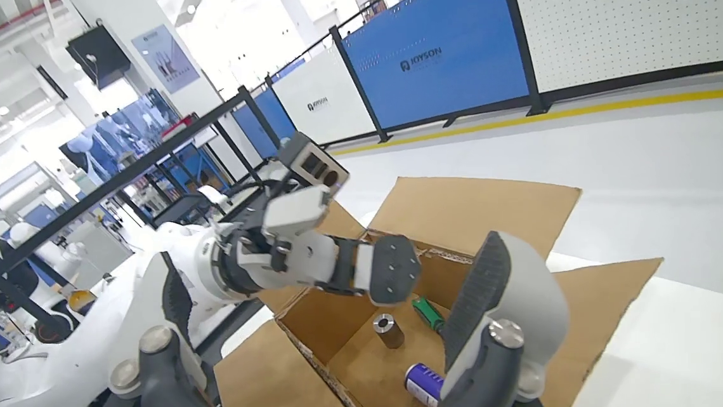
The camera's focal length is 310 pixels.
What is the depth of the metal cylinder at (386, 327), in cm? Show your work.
Actual span ≈ 6.1 cm
Edge pixels: (378, 315), (399, 347)
Span in the image = √((399 − 378)² + (347 − 315)²) = 38 px
Depth = focal length × actual span ÷ span in the image = 310 × 6.1 ÷ 38 = 49.8 cm
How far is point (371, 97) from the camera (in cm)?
313.2
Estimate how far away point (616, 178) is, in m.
1.30
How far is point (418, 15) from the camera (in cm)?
229.5
